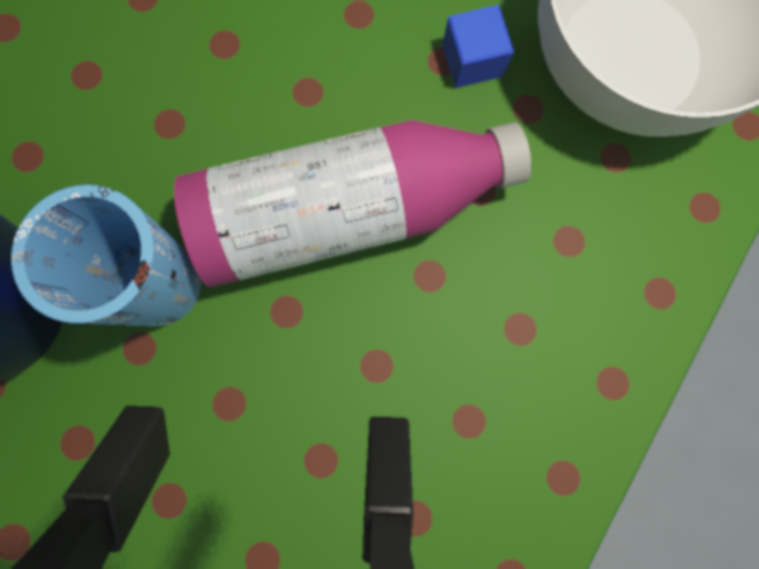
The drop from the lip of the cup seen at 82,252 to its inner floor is 0.075 m.
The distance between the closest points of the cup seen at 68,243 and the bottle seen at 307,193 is 0.006 m.
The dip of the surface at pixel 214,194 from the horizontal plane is 13°.
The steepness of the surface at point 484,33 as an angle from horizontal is 0°.
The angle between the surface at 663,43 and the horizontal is 0°.
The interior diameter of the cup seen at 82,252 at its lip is 0.045 m.
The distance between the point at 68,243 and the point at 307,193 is 0.104 m.
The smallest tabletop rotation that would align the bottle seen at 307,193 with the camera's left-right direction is 15°.
